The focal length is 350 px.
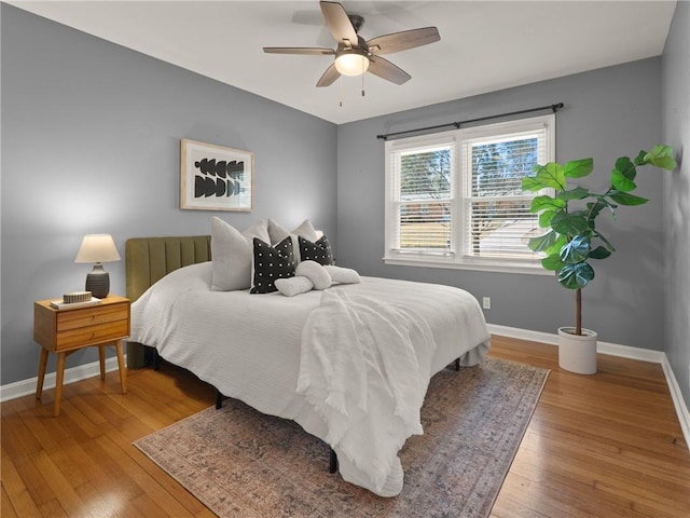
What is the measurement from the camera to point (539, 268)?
3629 mm

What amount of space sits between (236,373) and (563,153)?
140 inches

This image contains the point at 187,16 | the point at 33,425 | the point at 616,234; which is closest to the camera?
the point at 33,425

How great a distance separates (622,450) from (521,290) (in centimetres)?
205

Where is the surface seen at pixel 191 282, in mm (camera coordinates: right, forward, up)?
(-1183, 2727, -179)

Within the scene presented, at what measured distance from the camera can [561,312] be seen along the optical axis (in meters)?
3.55

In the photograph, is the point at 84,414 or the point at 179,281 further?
the point at 179,281

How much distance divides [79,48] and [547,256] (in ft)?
14.0

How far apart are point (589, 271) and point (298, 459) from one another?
2.58 m

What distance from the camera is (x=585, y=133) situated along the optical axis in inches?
132

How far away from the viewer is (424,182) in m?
4.42

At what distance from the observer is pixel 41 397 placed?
2.42m

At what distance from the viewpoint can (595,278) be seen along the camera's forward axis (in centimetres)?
335

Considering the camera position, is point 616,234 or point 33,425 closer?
point 33,425

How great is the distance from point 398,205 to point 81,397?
3.74 meters

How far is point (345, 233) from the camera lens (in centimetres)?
514

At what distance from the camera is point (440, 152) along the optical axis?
4.28 meters

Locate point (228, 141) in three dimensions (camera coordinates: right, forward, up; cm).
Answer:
(-123, 372, 123)

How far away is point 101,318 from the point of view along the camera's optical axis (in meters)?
2.39

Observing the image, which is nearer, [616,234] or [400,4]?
[400,4]

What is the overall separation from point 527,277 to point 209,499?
3.43m

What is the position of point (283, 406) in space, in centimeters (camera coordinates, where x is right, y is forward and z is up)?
(-32, 181, -75)

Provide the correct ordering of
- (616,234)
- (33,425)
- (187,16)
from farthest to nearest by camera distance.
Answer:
(616,234) > (187,16) > (33,425)
